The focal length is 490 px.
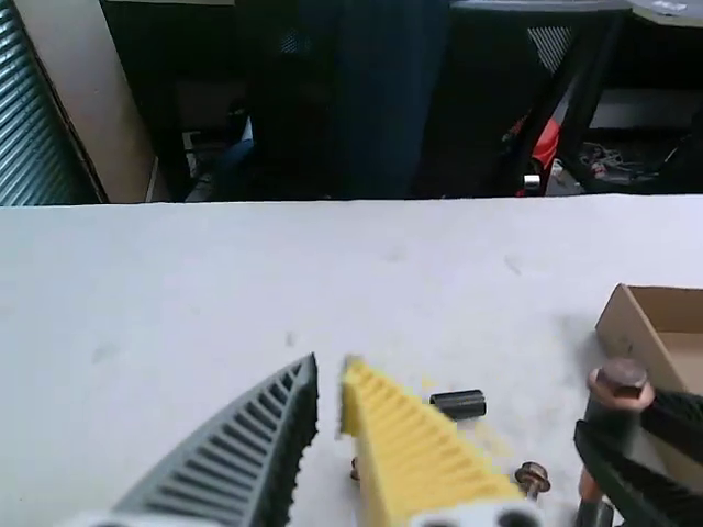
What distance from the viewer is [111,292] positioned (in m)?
0.428

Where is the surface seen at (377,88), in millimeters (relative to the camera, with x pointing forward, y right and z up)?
(613, 30, 220)

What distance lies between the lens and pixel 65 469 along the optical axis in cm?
30.5

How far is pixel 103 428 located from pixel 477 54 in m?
0.612

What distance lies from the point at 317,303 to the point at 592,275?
0.251 metres

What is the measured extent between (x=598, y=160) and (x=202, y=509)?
255.2cm

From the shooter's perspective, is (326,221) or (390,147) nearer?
(326,221)

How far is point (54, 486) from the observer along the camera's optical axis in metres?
0.296

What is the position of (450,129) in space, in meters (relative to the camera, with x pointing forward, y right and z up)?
(0.764, 0.150, 0.212)

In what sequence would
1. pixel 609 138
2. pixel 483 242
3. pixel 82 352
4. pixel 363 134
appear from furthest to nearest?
pixel 609 138 > pixel 363 134 > pixel 483 242 > pixel 82 352

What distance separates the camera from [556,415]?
0.338 m

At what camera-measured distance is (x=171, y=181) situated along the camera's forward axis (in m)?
2.310

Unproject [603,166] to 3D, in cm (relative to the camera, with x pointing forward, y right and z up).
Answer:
(224.9, 113.1, 45.2)

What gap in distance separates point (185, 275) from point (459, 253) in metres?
0.254

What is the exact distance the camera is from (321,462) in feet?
1.009

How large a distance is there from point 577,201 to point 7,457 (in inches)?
21.96

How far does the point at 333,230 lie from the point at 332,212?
3.4 centimetres

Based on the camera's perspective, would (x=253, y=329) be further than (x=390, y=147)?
No

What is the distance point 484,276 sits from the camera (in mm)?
448

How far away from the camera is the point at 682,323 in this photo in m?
0.414

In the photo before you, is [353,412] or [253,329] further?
[253,329]

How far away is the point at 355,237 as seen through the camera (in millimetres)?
487

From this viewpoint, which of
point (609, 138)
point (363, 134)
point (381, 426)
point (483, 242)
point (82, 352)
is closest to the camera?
point (381, 426)
